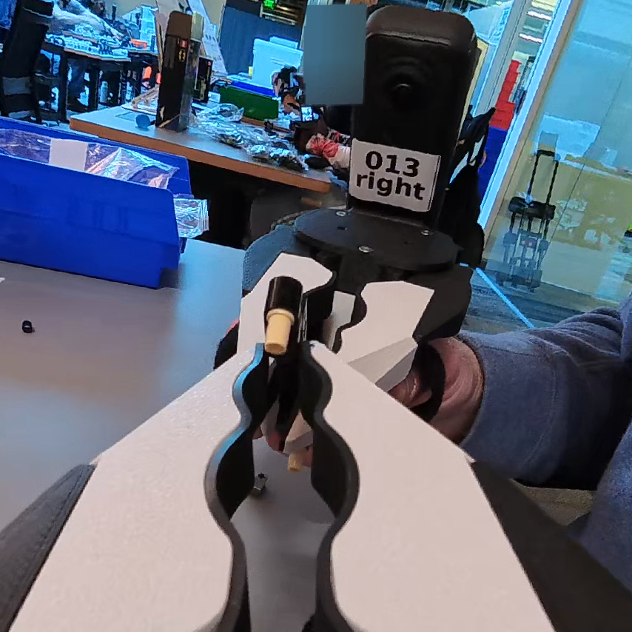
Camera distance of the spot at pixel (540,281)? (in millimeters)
4582 mm
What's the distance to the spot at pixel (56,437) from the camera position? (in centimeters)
34.9 cm
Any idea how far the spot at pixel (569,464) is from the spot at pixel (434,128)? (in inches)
9.1 in
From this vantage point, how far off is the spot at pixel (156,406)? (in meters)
0.410 m
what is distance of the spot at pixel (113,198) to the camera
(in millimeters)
572 mm
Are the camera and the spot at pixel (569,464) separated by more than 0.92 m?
no
